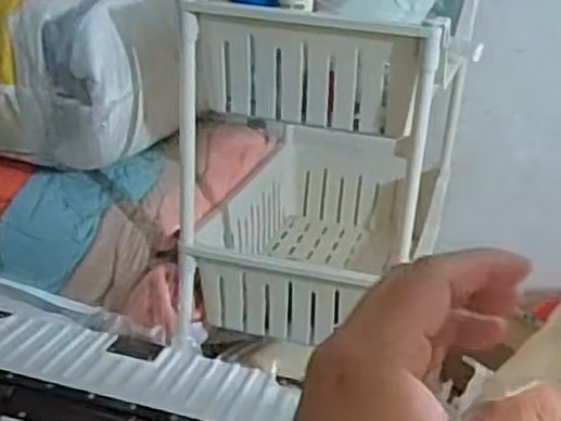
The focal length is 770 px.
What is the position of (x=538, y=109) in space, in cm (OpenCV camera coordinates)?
(38.0, -14.9, 111.4)

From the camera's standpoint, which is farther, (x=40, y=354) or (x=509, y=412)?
(x=40, y=354)

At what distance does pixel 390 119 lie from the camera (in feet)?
2.55

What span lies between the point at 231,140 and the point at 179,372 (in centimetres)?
45.6

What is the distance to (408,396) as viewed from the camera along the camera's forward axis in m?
0.23

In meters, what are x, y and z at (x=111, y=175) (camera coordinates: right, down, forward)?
(-0.212, -0.044, 0.976)

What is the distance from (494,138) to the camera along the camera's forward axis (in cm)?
113.3

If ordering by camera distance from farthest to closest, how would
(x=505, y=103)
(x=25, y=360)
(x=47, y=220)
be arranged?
(x=505, y=103) > (x=47, y=220) > (x=25, y=360)

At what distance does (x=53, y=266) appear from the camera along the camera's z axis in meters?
0.97

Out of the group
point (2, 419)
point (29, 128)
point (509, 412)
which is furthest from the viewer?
point (29, 128)

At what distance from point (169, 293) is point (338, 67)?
0.34 m

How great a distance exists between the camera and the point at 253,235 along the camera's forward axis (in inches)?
42.73

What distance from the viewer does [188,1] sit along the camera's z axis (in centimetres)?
78.8

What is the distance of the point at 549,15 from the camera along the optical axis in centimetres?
107.2

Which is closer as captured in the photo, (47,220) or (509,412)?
(509,412)

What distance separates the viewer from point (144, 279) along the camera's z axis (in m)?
0.94

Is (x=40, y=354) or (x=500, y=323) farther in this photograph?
(x=40, y=354)

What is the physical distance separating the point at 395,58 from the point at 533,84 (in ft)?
1.45

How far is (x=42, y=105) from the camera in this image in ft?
2.83

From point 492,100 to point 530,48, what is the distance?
3.53 inches

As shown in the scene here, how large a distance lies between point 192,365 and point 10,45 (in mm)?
398

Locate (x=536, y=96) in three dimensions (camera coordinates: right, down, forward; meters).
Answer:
(0.375, -0.167, 1.109)

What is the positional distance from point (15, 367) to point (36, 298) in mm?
219
